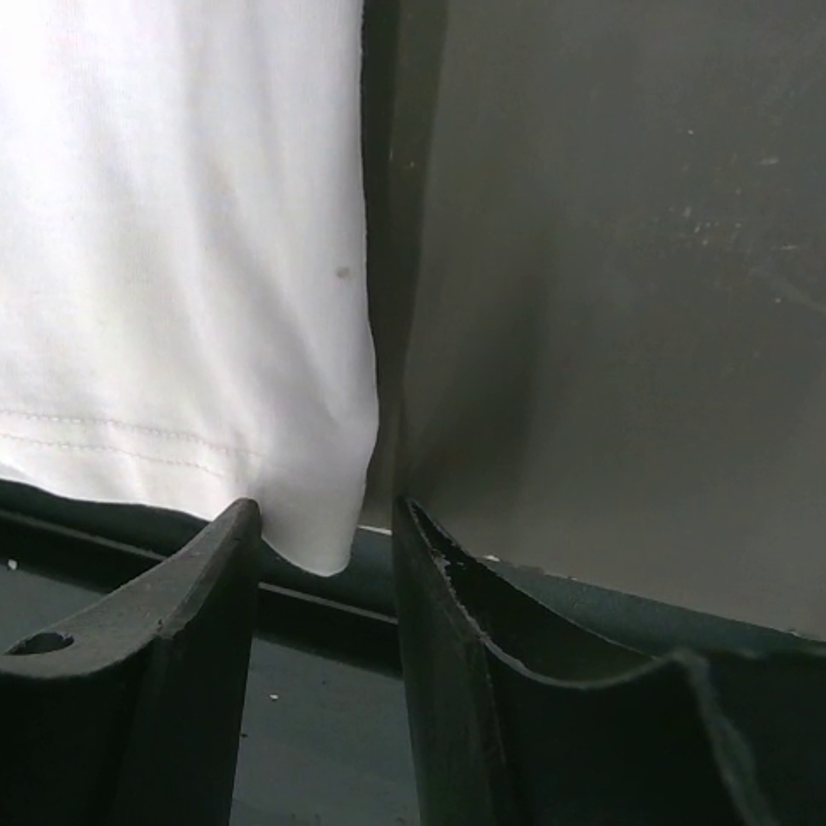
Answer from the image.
how much do we shift the wrist sideways to center the fingers on the white t-shirt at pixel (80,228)
a: 4.9 cm to the left b: 4.9 cm to the right
=> a
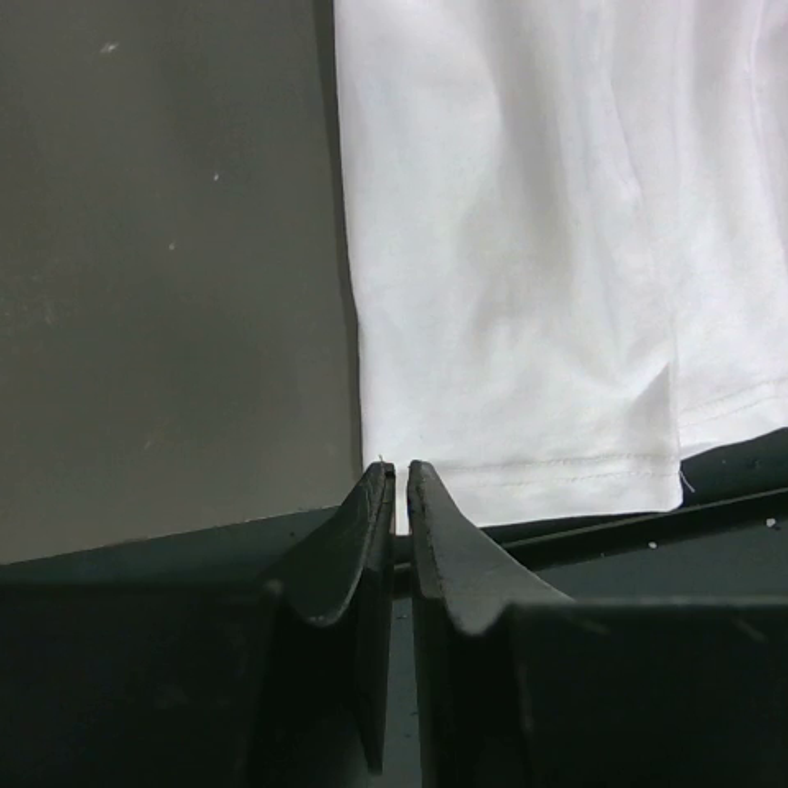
how much do we shift the wrist sideways to center the fingers on the white cloth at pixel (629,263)
a: 7.1 cm to the right b: 7.1 cm to the left
=> a
